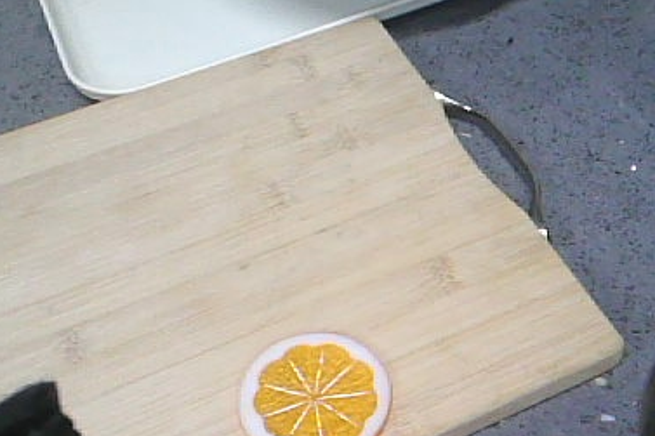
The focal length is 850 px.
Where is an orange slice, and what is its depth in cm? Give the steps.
Pixel: (315, 391)
Edges: (240, 401), (390, 401)
Apparent span = 390 - 240 = 150 px
Real span ≈ 5.8 cm
Distance from the camera = focal length · real span / apparent span = 850 · 5.8 / 150 = 32.9 cm
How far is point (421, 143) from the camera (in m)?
0.41
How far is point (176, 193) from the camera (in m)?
0.40
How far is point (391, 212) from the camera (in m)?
0.38
